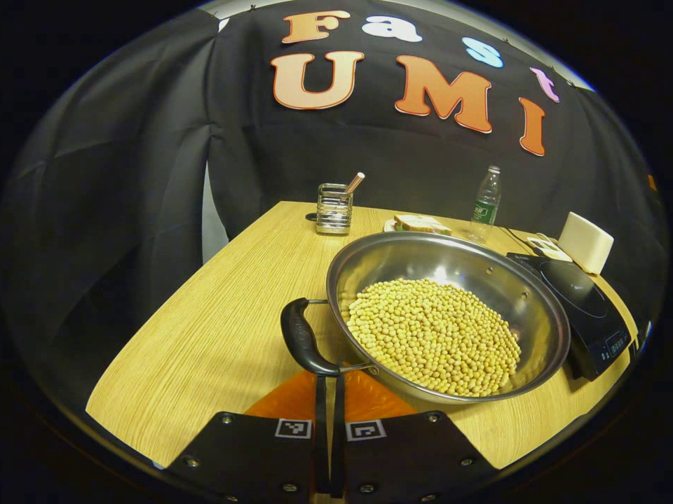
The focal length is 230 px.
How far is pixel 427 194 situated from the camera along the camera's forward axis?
2.268ft

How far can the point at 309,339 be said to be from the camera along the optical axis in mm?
135

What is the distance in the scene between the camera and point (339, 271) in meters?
0.234

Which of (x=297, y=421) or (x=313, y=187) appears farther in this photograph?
(x=313, y=187)

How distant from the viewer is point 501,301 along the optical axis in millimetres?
252

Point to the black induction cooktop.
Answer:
(583, 311)

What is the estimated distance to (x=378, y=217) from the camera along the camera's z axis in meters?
0.618

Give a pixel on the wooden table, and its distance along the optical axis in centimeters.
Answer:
[215, 329], 21.3 centimeters

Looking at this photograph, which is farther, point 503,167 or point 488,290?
point 503,167

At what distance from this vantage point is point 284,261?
0.363 metres

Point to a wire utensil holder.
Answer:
(334, 209)

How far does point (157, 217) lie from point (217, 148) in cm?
33.5

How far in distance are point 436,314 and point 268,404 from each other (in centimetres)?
22.9

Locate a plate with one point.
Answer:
(389, 226)

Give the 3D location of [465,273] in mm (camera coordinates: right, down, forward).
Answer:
(200, 37, 306)

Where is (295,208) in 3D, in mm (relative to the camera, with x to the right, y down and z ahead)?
(-120, -147, 642)

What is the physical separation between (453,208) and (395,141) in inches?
12.78

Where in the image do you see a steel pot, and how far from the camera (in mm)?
(433, 256), 323 mm

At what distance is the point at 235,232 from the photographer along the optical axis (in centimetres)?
78.3

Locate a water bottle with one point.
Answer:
(485, 205)

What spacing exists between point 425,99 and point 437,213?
0.454m

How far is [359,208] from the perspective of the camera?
0.691 m
